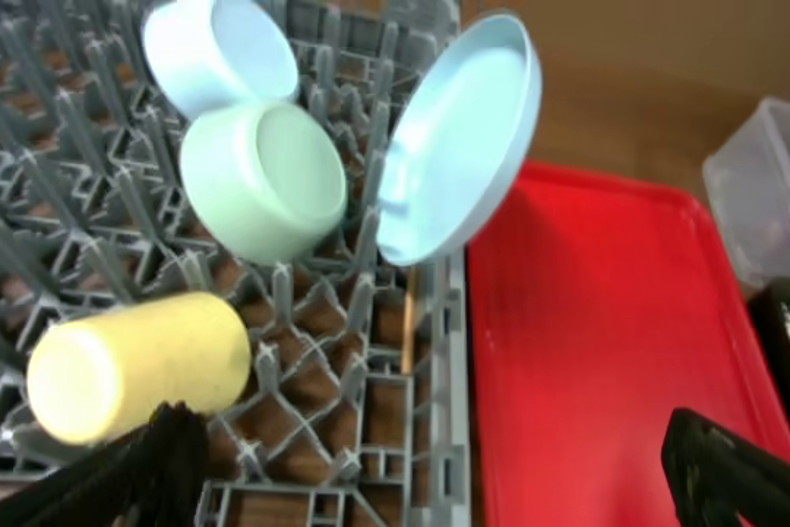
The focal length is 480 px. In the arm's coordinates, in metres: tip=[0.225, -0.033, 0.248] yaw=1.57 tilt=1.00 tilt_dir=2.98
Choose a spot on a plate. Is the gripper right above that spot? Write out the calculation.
Plate: at (457, 139)
Going straight down, the gripper lands at: (334, 505)
Error right in the picture ~ 0.060 m
Error up in the picture ~ 0.252 m
Picture right, in the arm's axes = (cos(yaw), sin(yaw)) = (cos(1.57), sin(1.57)) = (0.001, 1.000)
Picture up, in the arm's axes = (-sin(yaw), cos(yaw)) = (-1.000, 0.001)
Move = error right * picture right + error up * picture up = 0.060 * (0.001, 1.000) + 0.252 * (-1.000, 0.001) = (-0.252, 0.060) m
Target = tip + move = (0.225, -0.033) + (-0.252, 0.060) = (-0.027, 0.027) m
Distance to move = sqrt((-0.252)**2 + 0.060**2) = 0.259 m
Lined up (within 0.02 m)? 0.259 >= 0.02, so no
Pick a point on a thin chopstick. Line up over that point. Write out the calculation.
Thin chopstick: at (407, 330)
Going straight down, the gripper lands at: (334, 505)
Error right in the picture ~ 0.041 m
Error up in the picture ~ 0.120 m
Picture right, in the arm's axes = (cos(yaw), sin(yaw)) = (cos(1.57), sin(1.57)) = (0.001, 1.000)
Picture up, in the arm's axes = (-sin(yaw), cos(yaw)) = (-1.000, 0.001)
Move = error right * picture right + error up * picture up = 0.041 * (0.001, 1.000) + 0.120 * (-1.000, 0.001) = (-0.120, 0.041) m
Target = tip + move = (0.225, -0.033) + (-0.120, 0.041) = (0.105, 0.008) m
Distance to move = sqrt((-0.120)**2 + 0.041**2) = 0.127 m
Already lined up (within 0.02 m)? 0.127 >= 0.02, so no
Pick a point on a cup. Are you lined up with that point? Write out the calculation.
Cup: at (139, 365)
Going straight down, the gripper lands at: (334, 505)
Error right in the picture ~ -0.104 m
Error up in the picture ~ 0.051 m
Picture right, in the arm's axes = (cos(yaw), sin(yaw)) = (cos(1.57), sin(1.57)) = (0.001, 1.000)
Picture up, in the arm's axes = (-sin(yaw), cos(yaw)) = (-1.000, 0.001)
Move = error right * picture right + error up * picture up = -0.104 * (0.001, 1.000) + 0.051 * (-1.000, 0.001) = (-0.051, -0.104) m
Target = tip + move = (0.225, -0.033) + (-0.051, -0.104) = (0.174, -0.137) m
Distance to move = sqrt((-0.051)**2 + (-0.104)**2) = 0.116 m
Lined up (within 0.02 m)? 0.116 >= 0.02, so no
